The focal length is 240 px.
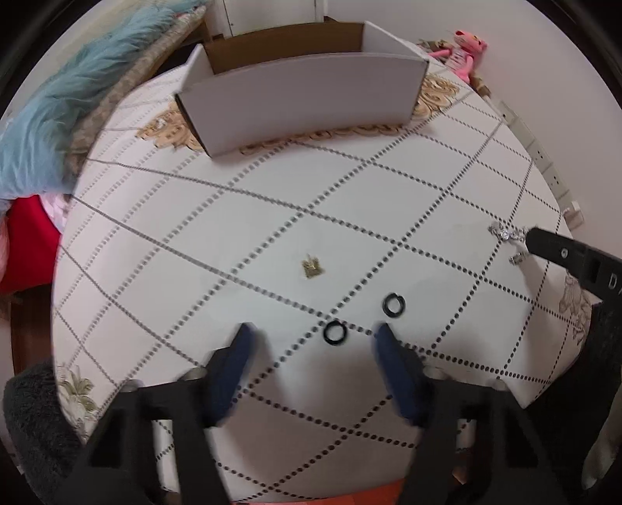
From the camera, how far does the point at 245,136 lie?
0.529 ft

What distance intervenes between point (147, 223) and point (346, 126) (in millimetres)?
181

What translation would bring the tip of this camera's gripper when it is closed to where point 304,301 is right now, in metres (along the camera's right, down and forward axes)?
(-0.005, -0.014, 0.002)

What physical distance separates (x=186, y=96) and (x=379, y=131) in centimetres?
15.4

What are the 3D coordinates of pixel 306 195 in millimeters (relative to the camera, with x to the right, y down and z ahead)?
(-5, -45, 155)

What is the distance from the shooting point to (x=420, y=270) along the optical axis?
136mm

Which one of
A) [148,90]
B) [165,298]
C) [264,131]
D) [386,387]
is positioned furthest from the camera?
[148,90]

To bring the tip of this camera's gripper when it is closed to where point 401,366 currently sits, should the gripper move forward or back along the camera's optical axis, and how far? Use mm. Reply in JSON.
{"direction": "back", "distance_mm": 50}

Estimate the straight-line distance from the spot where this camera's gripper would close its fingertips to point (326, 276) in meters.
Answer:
0.03

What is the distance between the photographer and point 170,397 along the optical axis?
60mm

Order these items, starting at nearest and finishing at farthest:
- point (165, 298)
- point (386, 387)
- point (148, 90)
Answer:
point (386, 387)
point (165, 298)
point (148, 90)

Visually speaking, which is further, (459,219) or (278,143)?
(278,143)

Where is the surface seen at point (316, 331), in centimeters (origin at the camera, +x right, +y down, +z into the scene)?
(0.2, 3.7, 12.7)

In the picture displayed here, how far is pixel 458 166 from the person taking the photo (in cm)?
16.3

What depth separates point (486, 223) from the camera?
0.14 meters

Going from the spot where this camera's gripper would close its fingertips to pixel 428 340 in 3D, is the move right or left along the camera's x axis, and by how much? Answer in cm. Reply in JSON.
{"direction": "right", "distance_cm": 6.7}

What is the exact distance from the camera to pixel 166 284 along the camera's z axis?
0.14 metres

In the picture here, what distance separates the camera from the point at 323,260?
0.459ft

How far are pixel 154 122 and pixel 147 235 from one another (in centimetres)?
17.2

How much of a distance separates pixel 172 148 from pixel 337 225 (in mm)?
179

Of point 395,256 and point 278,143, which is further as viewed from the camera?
point 278,143

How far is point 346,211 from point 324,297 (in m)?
0.06

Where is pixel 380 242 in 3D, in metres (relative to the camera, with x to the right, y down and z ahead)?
(0.042, -0.013, 0.142)

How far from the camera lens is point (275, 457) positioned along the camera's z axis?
10.3 cm

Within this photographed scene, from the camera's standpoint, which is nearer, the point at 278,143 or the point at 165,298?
the point at 165,298

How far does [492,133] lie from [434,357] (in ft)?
0.82

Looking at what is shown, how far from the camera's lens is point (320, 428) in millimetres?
109
